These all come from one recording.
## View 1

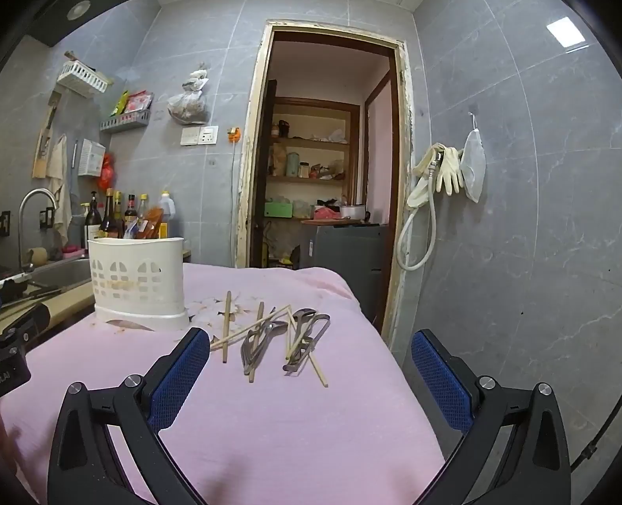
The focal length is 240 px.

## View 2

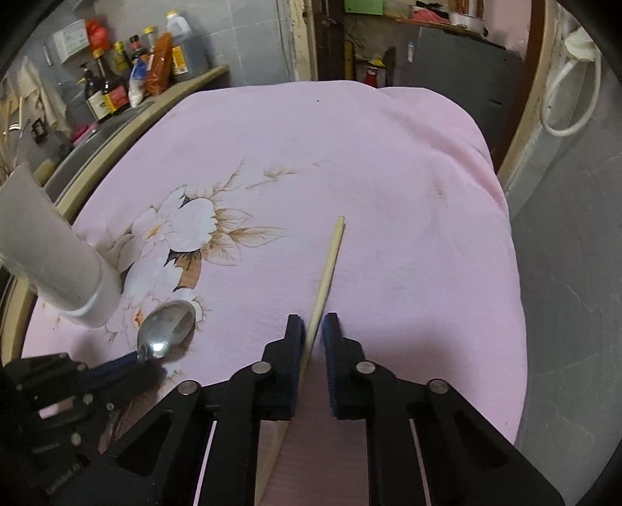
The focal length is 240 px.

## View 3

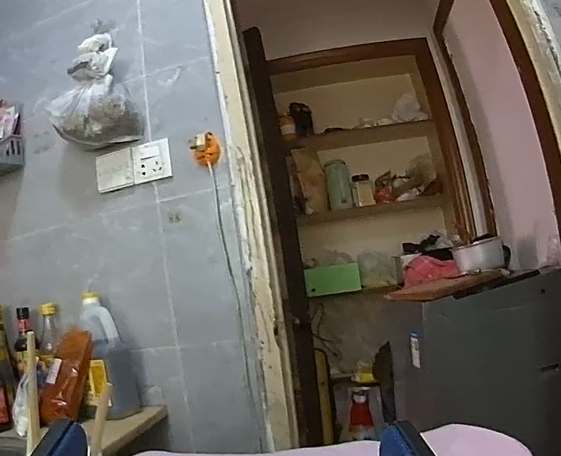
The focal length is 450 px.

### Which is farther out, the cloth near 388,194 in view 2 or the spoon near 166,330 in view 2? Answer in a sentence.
Ranking the cloth near 388,194 in view 2 and the spoon near 166,330 in view 2 by depth, the farther comes out as the cloth.

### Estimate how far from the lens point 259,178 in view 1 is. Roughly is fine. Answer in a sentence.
The z-distance from the camera to point 259,178 in view 1 is 1762 millimeters.

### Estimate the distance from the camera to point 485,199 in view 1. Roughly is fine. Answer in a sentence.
The estimated depth of point 485,199 in view 1 from the camera is 650 millimeters.

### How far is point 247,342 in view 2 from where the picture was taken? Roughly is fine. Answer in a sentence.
Looking through the camera, point 247,342 in view 2 is about 123 millimeters away.

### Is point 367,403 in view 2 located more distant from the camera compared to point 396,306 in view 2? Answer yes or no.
No

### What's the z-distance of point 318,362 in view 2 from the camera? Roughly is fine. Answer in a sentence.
From the lens, point 318,362 in view 2 is about 114 millimeters away.

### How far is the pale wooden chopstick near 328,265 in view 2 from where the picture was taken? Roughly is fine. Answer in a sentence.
Seen from the camera, the pale wooden chopstick near 328,265 in view 2 lies at a depth of 142 millimeters.

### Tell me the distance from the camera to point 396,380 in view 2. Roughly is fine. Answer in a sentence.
Looking through the camera, point 396,380 in view 2 is about 70 millimeters away.

